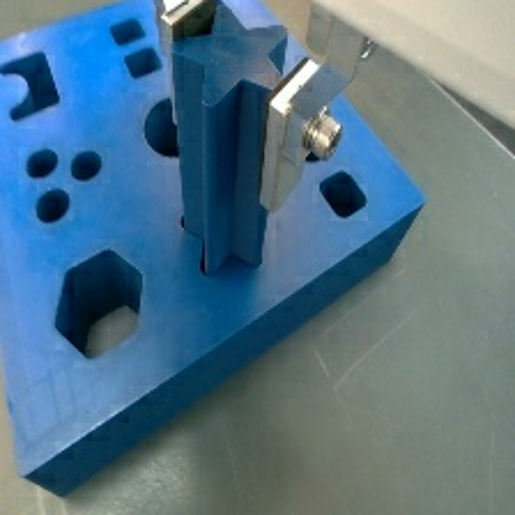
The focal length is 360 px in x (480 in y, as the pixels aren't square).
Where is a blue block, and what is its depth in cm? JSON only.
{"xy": [81, 217], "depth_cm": 19.2}
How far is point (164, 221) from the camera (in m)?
0.19
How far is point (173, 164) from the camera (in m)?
0.21
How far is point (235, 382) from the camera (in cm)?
20.9
